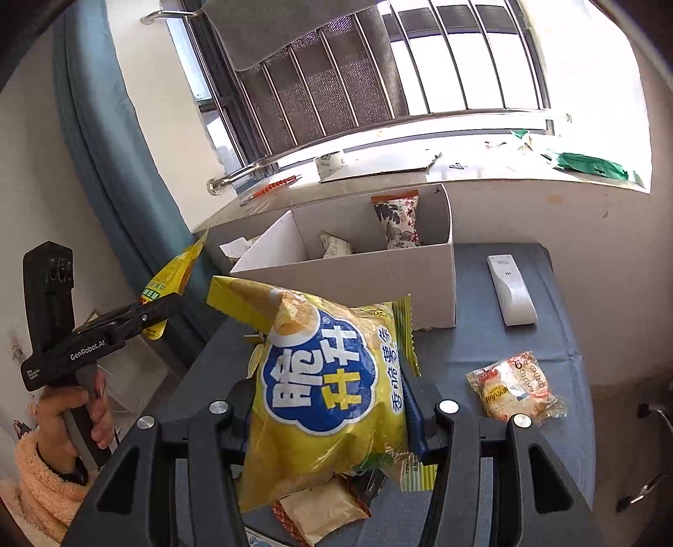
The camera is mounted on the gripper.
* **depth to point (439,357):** 272 millimeters
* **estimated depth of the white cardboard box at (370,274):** 280 millimeters
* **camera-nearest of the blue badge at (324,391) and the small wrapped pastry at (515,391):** the blue badge
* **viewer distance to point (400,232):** 360 millimeters
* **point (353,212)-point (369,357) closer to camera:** point (369,357)
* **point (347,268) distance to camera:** 282 millimeters
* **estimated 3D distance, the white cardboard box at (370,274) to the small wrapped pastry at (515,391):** 196 millimeters
